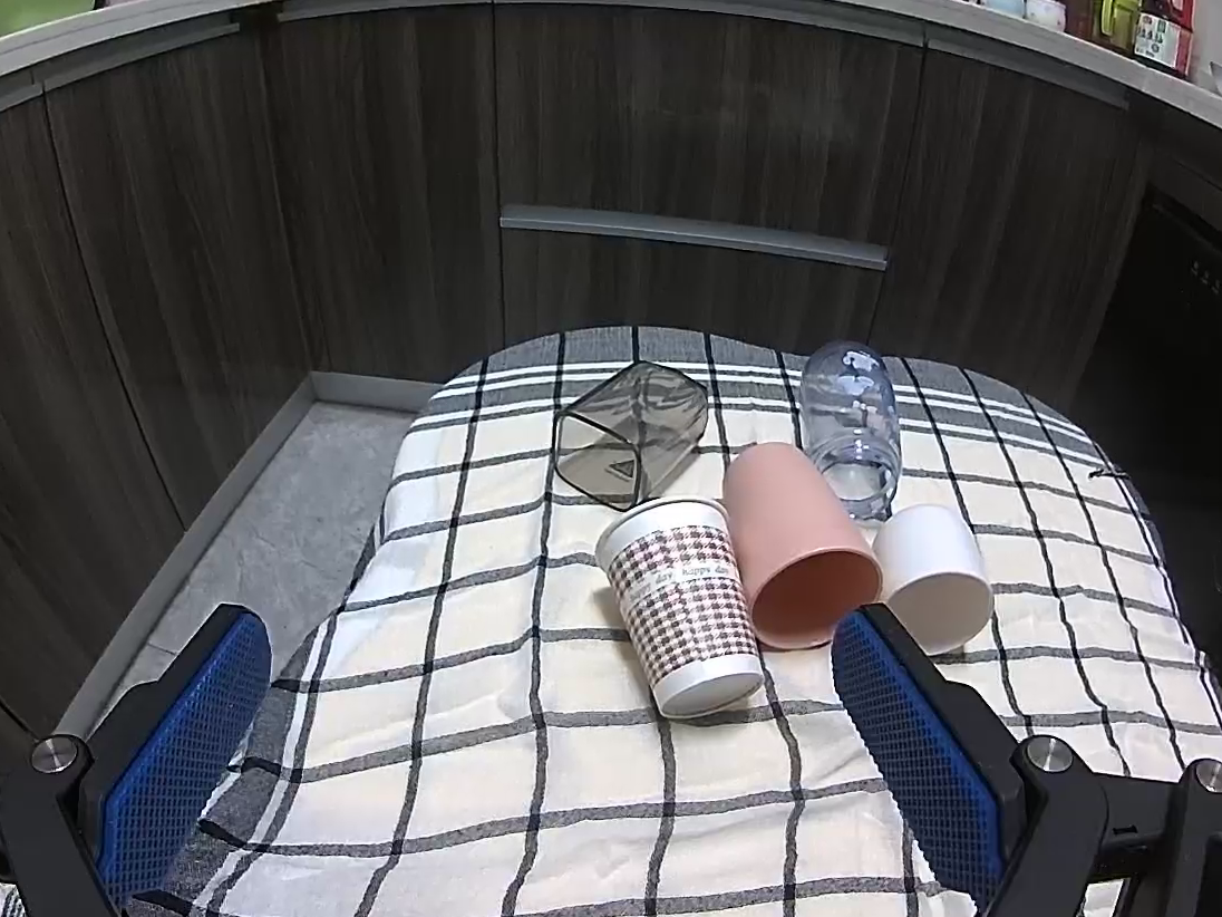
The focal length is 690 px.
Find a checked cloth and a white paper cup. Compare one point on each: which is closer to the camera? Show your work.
Checked cloth: at (462, 875), depth ~ 24.4 cm
White paper cup: at (667, 557), depth ~ 31.7 cm
Compare the depths: 24.4 < 31.7
Closer: checked cloth
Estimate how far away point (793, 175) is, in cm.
89.2
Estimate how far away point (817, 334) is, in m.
1.02
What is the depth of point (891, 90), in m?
0.78
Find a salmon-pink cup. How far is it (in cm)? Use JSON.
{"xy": [791, 602], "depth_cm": 34.9}
